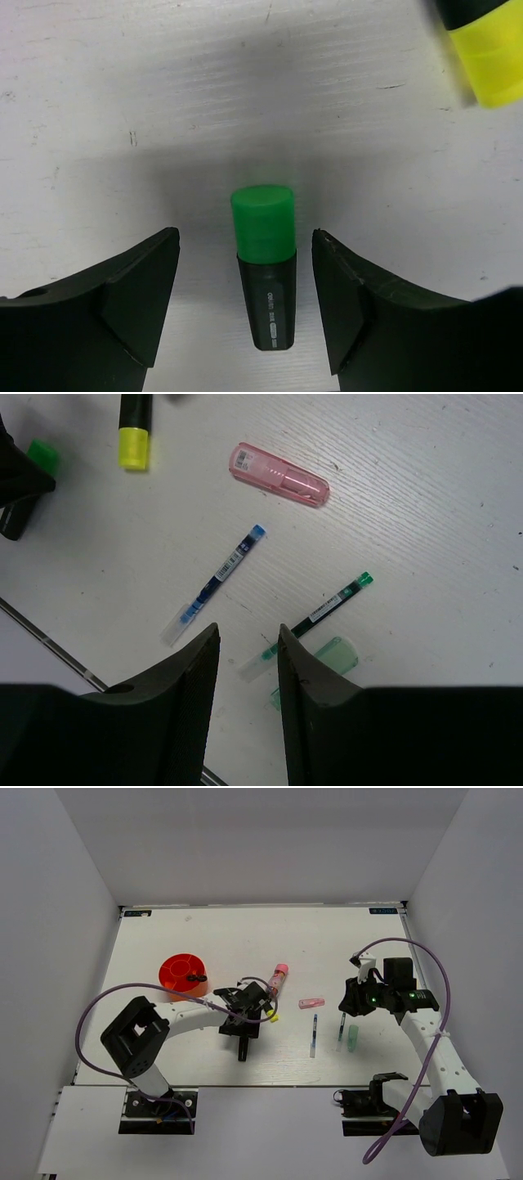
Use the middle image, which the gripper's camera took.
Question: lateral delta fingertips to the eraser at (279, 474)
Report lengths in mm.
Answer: 20 mm right

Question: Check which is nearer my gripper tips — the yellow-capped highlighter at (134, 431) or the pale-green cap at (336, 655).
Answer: The pale-green cap

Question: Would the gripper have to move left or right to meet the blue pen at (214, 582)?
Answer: Left

